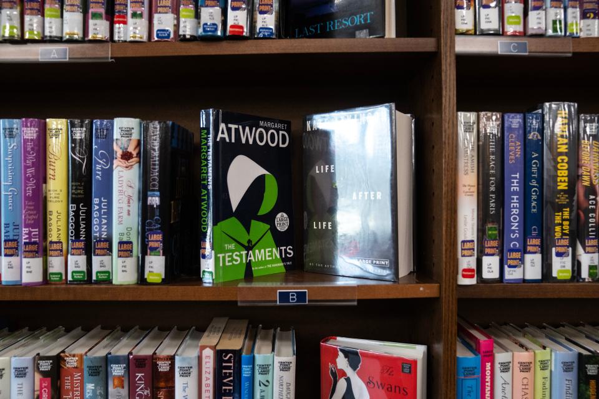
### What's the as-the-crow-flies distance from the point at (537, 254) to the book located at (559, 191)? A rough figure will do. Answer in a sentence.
The segment joining the point at (537, 254) and the book located at (559, 191) has a length of 9 centimetres.

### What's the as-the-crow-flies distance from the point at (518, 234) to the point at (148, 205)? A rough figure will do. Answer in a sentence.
The segment joining the point at (518, 234) and the point at (148, 205) has a length of 49 centimetres.

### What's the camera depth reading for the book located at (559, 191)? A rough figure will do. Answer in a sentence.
From the look of it, the book located at (559, 191) is 75 centimetres from the camera.

